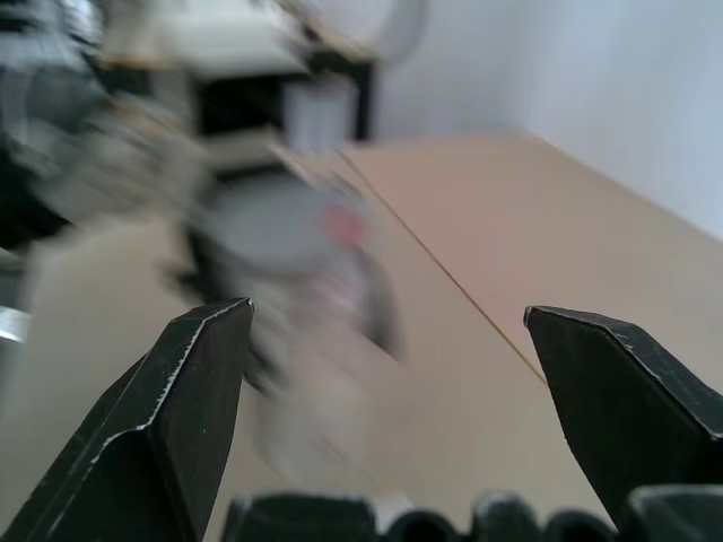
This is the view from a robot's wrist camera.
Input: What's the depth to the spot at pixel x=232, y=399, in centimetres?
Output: 8.8 cm
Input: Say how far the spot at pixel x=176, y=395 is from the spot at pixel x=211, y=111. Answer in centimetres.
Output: 12.9 cm
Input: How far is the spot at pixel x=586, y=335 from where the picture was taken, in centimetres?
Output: 8.0 cm
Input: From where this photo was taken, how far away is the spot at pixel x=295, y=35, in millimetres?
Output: 151 mm
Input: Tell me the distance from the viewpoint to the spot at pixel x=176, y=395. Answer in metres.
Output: 0.063 m
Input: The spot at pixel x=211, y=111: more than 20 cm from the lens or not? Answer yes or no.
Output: No
